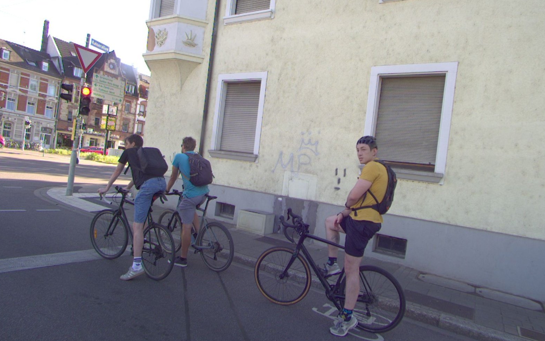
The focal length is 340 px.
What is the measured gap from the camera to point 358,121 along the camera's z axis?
22.7 ft

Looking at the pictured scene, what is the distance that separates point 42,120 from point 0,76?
744 centimetres

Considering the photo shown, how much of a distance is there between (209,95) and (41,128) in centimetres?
5599

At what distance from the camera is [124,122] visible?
65.2 meters

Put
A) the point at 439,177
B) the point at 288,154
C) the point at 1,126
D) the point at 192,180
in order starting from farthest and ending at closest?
the point at 1,126 > the point at 288,154 > the point at 439,177 > the point at 192,180

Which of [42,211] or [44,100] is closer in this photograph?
[42,211]

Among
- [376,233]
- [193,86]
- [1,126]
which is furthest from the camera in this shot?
[1,126]

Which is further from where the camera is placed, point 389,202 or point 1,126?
point 1,126

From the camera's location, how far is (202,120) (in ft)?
30.0

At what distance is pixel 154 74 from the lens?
10.3 meters

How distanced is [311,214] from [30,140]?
5901 centimetres

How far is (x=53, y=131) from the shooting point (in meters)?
54.9

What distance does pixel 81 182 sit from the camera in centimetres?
1480

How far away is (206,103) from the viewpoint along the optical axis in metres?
8.95

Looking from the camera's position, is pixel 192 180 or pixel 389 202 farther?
pixel 192 180

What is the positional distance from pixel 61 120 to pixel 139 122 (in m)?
14.5

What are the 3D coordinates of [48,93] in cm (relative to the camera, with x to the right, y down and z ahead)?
(-3466, -1150, 5393)

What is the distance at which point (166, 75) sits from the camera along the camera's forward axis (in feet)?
32.3

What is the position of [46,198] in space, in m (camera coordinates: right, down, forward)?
(-6.14, 0.74, 9.45)

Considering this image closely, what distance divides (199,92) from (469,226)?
7.00 meters

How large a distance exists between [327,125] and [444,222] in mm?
2878

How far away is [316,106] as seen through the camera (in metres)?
7.41

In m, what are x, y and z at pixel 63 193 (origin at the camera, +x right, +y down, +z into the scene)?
(-6.40, 0.67, 10.62)
